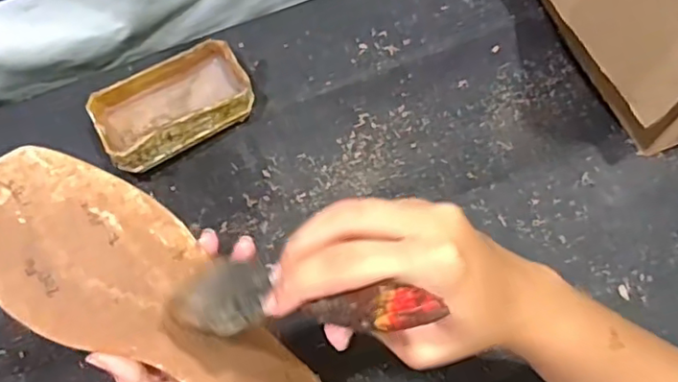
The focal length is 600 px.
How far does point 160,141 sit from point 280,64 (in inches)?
5.14

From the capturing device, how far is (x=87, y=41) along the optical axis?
718 mm

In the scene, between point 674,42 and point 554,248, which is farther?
point 554,248

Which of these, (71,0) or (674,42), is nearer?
(674,42)

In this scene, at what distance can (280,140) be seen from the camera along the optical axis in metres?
0.530

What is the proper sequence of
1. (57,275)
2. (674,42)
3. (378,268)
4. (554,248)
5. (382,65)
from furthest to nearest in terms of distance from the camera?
(382,65)
(554,248)
(674,42)
(57,275)
(378,268)

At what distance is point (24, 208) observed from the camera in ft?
1.022

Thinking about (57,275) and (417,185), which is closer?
(57,275)

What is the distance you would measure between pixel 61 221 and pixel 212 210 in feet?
0.688

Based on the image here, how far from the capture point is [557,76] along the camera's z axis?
1.893 feet

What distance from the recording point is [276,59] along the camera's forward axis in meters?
0.541

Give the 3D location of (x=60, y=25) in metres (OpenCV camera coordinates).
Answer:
(-0.318, -0.188, 0.685)

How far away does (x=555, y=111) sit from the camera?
0.559 metres

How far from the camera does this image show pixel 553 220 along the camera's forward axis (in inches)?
19.13

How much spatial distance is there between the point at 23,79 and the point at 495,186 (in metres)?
0.564

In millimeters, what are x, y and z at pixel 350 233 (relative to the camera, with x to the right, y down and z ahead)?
(4, 18, 247)

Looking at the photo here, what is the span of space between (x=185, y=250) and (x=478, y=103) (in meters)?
0.332

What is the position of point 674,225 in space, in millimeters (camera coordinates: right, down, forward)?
(262, 27, 482)

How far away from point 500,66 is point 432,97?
0.072m

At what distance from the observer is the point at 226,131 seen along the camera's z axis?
52.6 centimetres

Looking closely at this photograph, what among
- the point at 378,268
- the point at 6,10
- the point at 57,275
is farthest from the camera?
the point at 6,10

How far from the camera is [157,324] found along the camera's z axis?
0.325 m

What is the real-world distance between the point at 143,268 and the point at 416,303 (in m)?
0.171
